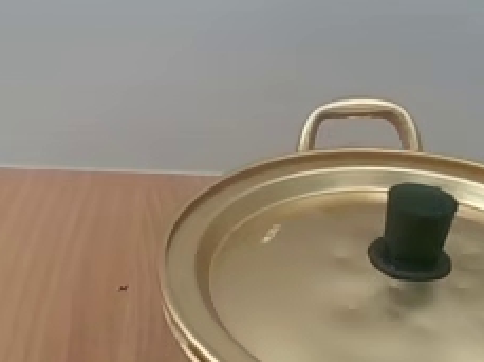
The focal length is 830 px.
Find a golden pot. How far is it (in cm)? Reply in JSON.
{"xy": [423, 337], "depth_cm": 24.6}
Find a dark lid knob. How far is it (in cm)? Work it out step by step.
Location: (419, 210)
Opposite edges: (408, 278), (417, 185)
Apparent span = sqrt((417 - 408)^2 + (278 - 185)^2) = 93 px
Real span: about 3.0 cm
Depth = focal length * real span / apparent span = 830 * 3.0 / 93 = 26.8 cm
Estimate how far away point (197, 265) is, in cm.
27.9
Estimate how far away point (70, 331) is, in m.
0.359
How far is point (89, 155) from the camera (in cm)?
48.4
